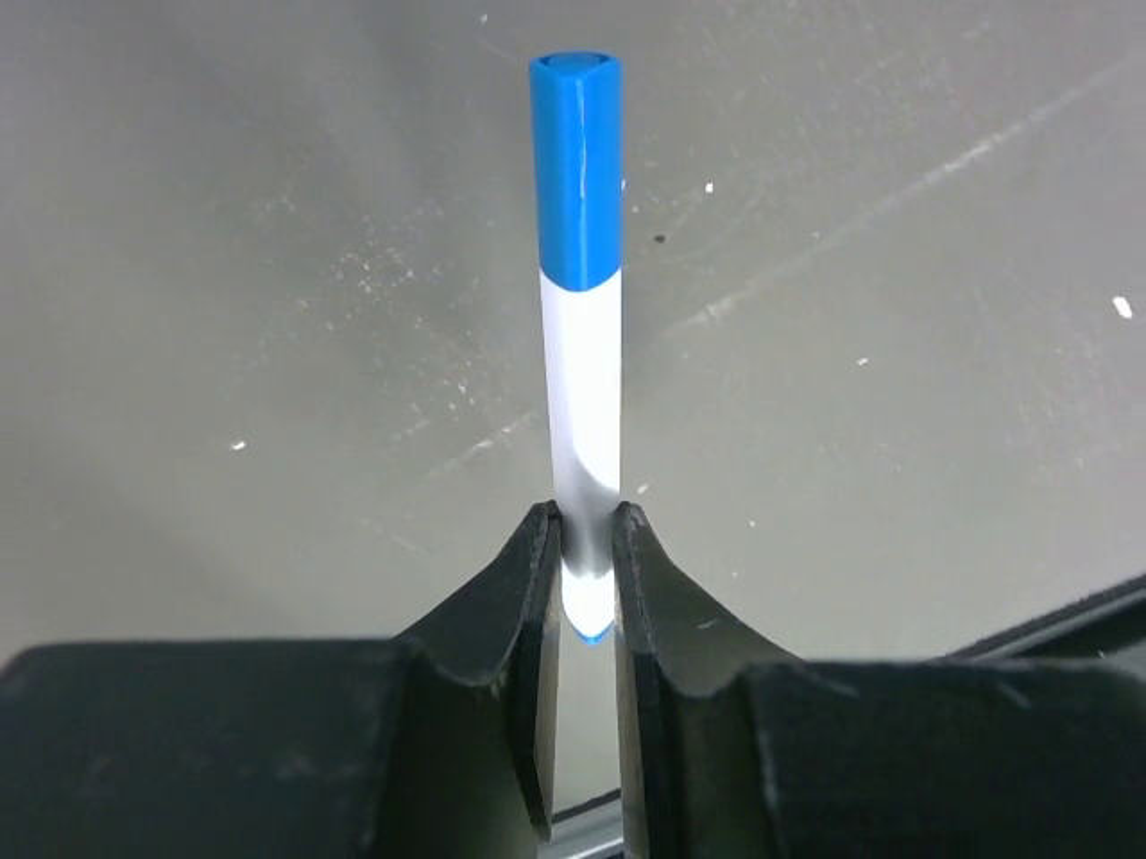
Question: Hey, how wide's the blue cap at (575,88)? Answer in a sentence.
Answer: It's about 1.1 centimeters across.

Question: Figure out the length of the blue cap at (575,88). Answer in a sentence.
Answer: It comes to about 3.1 centimeters.

